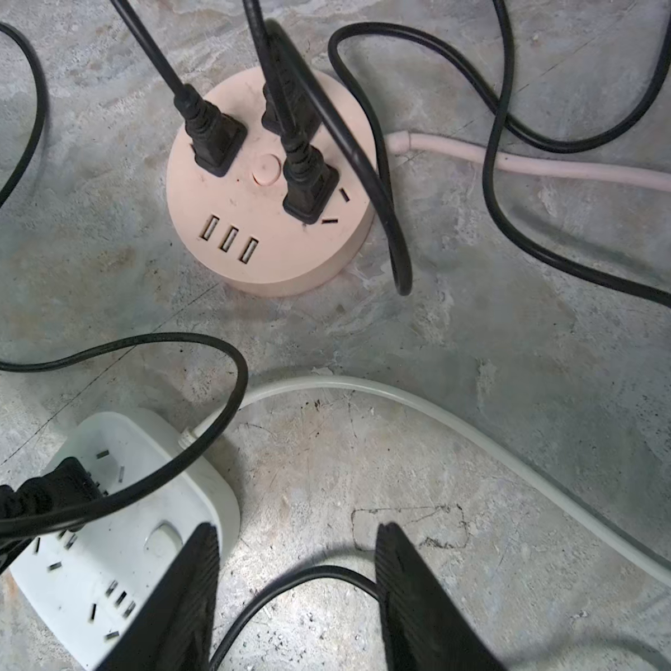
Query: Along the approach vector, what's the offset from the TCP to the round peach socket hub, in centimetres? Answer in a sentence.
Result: The fingertips would come level with the round peach socket hub after a forward move of 11.6 cm.
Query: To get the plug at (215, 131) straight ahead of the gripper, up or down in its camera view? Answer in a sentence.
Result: In my own camera frame, to point at the plug at (215, 131) I have to go up.
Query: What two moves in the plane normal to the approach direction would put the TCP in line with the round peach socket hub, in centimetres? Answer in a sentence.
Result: You point straight at the round peach socket hub after moving 0.8 cm left and 3.7 cm up.
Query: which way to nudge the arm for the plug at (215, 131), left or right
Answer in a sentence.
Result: For alignment with the plug at (215, 131), the direction of travel is left.
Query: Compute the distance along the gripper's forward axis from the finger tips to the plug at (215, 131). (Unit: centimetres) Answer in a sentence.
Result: Ignoring sideways offset, the plug at (215, 131) is ahead of the fingertips along the gripper's pointing direction by 12.9 cm.
